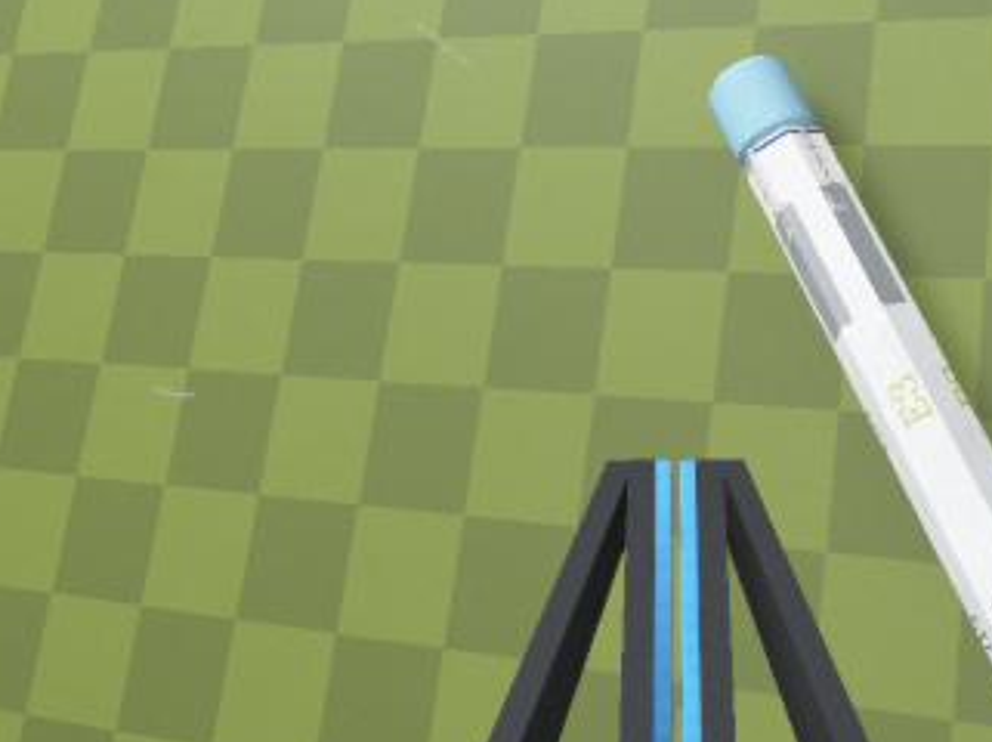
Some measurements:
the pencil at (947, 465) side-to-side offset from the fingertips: right by 27 mm
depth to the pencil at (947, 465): 171 mm
